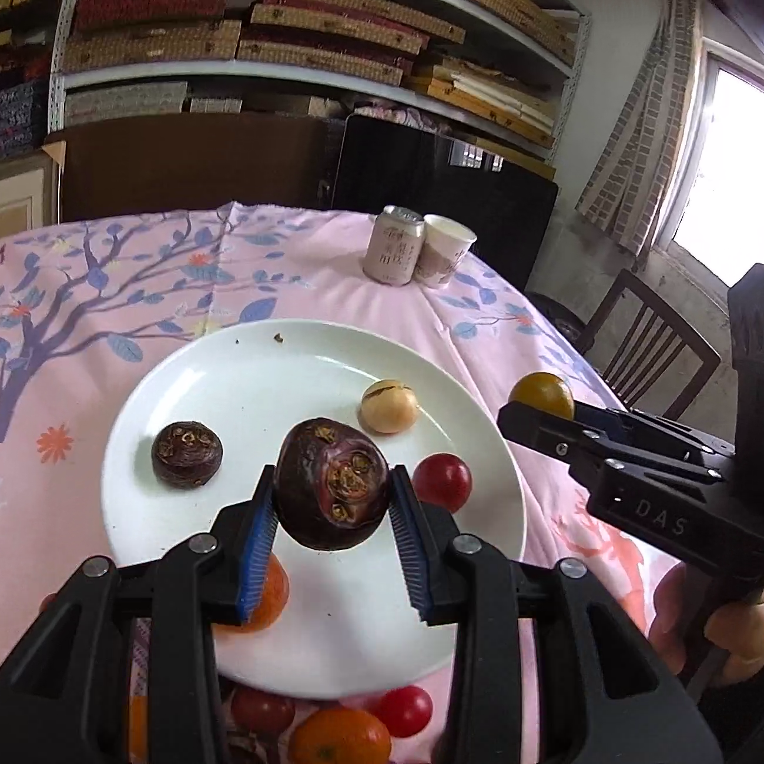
**Question:** Need to know the nearer one: the white oval plate or the dark brown fruit at (186, 449). Tell me briefly.
**Answer:** The white oval plate, by the look of it.

**Question:** Could a parallel gripper set to 6.3 centimetres close around the dark purple wrinkled round fruit at (330, 478)?
**Answer:** yes

**Question:** what's the real distance the dark brown fruit at (186, 449) to the dark purple wrinkled round fruit at (330, 478)
Tell me briefly.
**Answer:** Roughly 11.6 centimetres in a straight line.

